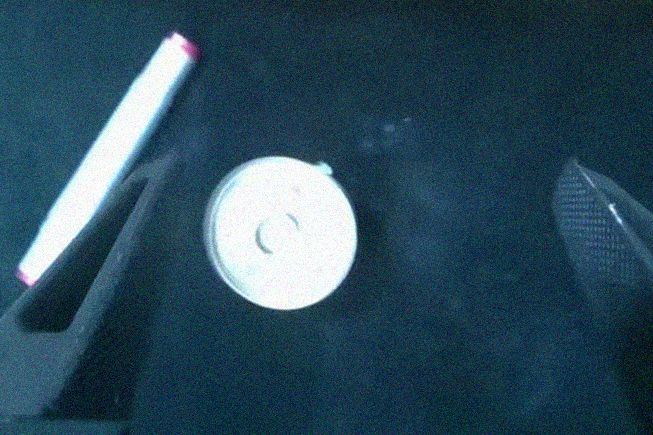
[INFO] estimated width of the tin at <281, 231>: 6.8 cm
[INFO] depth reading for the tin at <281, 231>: 22.4 cm
